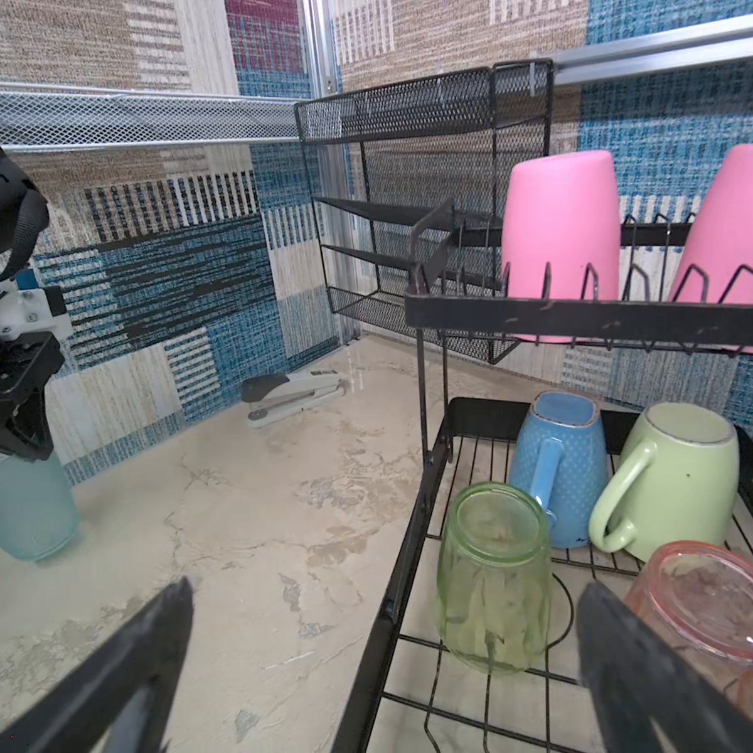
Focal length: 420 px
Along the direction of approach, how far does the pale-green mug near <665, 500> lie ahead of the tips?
18.1 cm.

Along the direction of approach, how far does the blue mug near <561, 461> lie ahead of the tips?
20.2 cm.

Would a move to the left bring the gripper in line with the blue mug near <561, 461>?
No.

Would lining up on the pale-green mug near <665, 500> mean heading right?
Yes.

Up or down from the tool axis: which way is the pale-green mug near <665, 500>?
Down.

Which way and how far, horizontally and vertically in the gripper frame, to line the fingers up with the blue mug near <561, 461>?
Right: 13.4 cm, down: 11.4 cm.

